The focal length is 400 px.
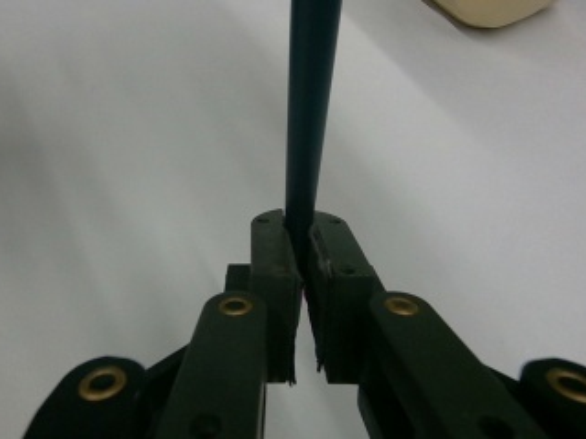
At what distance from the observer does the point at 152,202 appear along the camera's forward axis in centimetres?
16.0

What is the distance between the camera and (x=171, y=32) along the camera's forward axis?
210 mm

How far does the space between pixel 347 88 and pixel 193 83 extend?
0.252 feet

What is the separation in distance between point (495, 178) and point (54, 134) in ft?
0.654

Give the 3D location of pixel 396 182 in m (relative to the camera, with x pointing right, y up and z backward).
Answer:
(0.045, 0.016, -0.178)

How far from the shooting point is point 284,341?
0.074 meters

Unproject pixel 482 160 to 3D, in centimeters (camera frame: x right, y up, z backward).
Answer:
(8.7, 2.7, -19.0)

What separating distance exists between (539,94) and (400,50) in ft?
0.244

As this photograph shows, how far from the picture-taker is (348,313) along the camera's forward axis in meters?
0.073

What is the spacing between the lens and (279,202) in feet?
0.548

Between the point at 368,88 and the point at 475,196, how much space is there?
7.4 centimetres

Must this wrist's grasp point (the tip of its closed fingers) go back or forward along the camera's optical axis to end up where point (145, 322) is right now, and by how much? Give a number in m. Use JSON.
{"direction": "forward", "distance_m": 0.025}

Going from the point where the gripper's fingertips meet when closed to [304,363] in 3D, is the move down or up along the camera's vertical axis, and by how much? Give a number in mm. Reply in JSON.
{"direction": "down", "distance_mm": 41}

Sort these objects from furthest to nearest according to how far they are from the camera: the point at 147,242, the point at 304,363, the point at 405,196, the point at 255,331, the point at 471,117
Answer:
the point at 471,117, the point at 405,196, the point at 147,242, the point at 304,363, the point at 255,331

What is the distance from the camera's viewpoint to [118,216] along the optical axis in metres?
0.155

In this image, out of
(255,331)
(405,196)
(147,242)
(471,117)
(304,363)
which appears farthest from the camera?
(471,117)

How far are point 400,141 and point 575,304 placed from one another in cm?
9.5

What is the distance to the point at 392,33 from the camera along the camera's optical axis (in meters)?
0.227

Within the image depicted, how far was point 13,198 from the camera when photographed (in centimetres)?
15.4

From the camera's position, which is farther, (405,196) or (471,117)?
(471,117)

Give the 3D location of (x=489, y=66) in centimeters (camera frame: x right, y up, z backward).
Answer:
(10.5, 8.2, -22.2)

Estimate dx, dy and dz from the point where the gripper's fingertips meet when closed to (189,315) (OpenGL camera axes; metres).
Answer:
(-0.037, -0.028, -0.028)

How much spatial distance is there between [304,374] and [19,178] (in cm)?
14.0

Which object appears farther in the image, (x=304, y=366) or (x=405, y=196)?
(x=405, y=196)

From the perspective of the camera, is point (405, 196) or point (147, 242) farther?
point (405, 196)

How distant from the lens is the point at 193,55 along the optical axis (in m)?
0.203

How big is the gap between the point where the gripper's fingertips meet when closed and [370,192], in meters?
0.072
